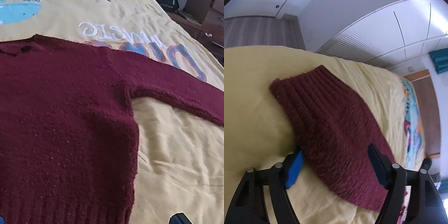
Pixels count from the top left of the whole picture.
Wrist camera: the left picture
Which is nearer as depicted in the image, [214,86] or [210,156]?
[210,156]

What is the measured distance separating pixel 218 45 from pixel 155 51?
1.558 m

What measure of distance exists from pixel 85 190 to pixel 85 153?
0.050 metres

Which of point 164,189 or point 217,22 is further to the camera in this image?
point 217,22

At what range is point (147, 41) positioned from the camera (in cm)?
59.1

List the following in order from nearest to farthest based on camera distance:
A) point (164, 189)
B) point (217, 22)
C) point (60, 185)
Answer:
point (60, 185)
point (164, 189)
point (217, 22)

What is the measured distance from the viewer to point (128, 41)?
0.545 m

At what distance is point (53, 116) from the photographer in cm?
27.8

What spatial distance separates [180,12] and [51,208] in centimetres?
193.0

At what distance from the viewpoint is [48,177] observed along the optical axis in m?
0.218

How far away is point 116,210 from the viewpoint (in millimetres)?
204

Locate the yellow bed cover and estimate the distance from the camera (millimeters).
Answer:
(203, 194), 265 millimeters

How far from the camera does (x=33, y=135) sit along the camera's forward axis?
0.251 metres

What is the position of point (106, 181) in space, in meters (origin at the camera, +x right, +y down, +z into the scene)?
(-0.006, 0.082, 0.226)

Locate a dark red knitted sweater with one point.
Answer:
(15, 129)

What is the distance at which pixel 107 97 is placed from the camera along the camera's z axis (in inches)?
12.85

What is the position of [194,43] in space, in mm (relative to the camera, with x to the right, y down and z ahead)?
(356, -312, 771)

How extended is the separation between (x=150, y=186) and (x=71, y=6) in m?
0.764

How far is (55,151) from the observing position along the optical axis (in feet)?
0.798
